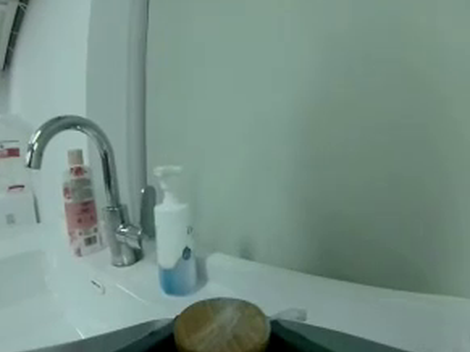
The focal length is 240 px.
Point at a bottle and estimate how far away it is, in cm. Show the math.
Pixel: (175, 236)
Opposite edges: (164, 165), (181, 295)
Size in the image = sqrt((181 - 164)^2 + (295 - 165)^2) = 131 px
Physical size ≈ 16.2 cm
Depth = focal length * physical size / size in the image = 240 * 16.2 / 131 = 29.7 cm
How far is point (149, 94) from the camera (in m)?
0.679
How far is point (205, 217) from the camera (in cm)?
57.7
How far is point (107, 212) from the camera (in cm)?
39.4
